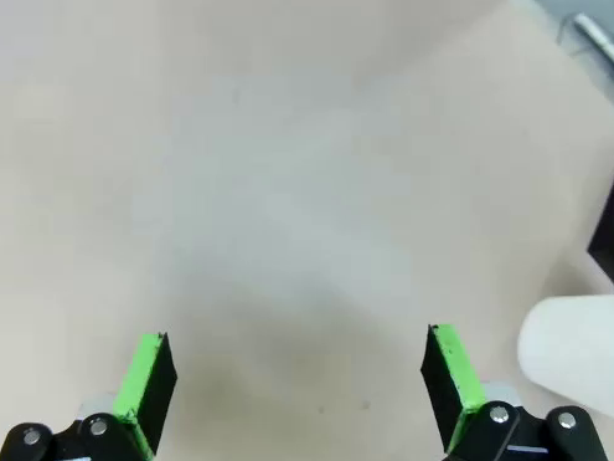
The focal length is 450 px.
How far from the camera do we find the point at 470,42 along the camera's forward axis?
28.8 centimetres

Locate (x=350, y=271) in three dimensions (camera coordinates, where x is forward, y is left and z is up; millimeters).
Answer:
(257, -25, -23)

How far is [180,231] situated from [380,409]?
156mm

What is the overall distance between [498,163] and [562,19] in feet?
5.167

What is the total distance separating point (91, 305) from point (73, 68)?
141 millimetres

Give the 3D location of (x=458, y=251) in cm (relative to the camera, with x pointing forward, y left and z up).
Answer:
(27.1, -9.4, -1.3)

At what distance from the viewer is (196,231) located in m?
0.243

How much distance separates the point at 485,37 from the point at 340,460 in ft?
0.984

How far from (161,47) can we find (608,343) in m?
0.297

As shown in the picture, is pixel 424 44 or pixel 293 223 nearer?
pixel 293 223

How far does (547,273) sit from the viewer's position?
0.284 meters

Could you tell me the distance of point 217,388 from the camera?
238 mm

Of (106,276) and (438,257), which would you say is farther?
(438,257)

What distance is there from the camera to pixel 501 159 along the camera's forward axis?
28.3 centimetres

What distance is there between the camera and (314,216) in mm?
256

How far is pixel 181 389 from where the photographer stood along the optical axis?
234 mm

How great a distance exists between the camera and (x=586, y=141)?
11.89 inches

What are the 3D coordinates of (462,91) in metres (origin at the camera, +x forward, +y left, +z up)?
(0.282, -0.105, 0.092)

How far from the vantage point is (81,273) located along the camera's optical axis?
0.748 feet

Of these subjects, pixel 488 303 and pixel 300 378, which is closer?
pixel 300 378

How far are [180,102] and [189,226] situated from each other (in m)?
0.072
